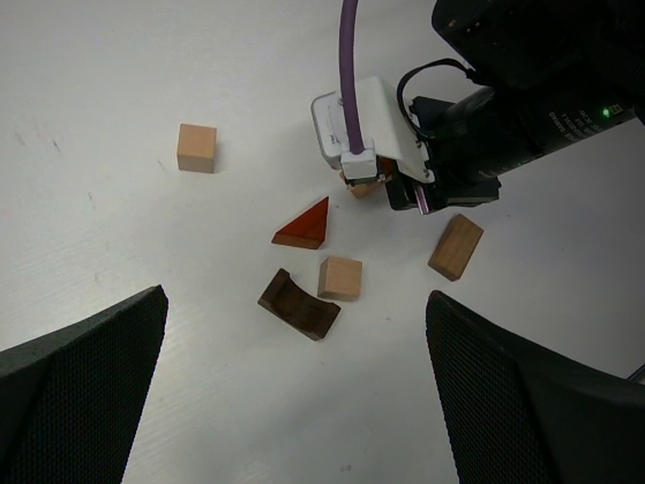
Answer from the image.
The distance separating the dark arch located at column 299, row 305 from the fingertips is 23.7 cm.
